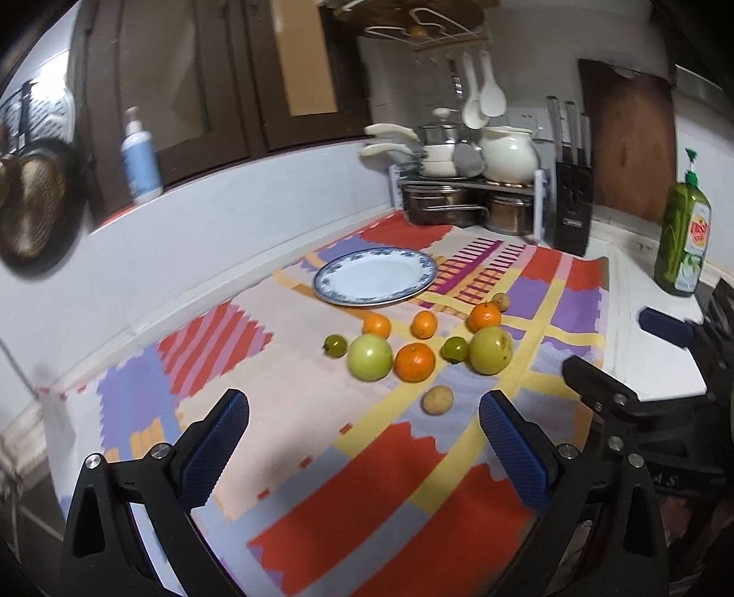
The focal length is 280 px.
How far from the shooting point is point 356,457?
223mm

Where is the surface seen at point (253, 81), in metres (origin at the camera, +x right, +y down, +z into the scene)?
(-0.247, -0.515, 0.435)

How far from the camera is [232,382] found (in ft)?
1.073

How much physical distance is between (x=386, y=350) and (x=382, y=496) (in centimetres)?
14.6

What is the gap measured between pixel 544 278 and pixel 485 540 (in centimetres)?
41.7

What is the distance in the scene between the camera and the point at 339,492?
0.196 metres

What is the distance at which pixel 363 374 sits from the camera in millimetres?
286

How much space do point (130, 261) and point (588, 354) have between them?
68.4 cm

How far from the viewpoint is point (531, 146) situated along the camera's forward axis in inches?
17.44

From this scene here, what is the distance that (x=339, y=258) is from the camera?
57.3 cm

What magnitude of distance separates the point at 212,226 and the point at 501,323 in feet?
1.672

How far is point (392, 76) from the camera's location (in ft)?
1.920

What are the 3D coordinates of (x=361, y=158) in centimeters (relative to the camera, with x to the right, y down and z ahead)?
(-0.6, -39.0, 64.2)

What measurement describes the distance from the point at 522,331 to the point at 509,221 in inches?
15.39

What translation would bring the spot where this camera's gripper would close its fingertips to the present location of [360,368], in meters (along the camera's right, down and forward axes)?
(-0.003, 0.023, 0.154)

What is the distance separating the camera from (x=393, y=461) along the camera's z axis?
0.213m

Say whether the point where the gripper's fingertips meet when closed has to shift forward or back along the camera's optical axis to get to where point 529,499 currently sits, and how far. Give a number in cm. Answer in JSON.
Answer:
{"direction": "back", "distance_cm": 7.2}

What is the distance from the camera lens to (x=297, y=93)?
0.527 metres

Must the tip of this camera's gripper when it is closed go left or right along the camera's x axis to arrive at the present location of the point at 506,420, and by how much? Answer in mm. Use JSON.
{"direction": "right", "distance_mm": 49}

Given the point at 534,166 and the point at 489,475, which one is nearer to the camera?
the point at 489,475

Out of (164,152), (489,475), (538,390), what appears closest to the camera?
(489,475)

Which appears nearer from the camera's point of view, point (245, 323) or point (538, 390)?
point (538, 390)

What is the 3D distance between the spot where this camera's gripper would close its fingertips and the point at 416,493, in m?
0.127

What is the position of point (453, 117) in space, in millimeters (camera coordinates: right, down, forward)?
(232, -501, 575)

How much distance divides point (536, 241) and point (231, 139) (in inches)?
27.36

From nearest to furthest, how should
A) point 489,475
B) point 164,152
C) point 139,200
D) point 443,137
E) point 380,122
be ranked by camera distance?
point 489,475 → point 139,200 → point 164,152 → point 443,137 → point 380,122

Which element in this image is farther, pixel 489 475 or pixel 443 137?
pixel 443 137
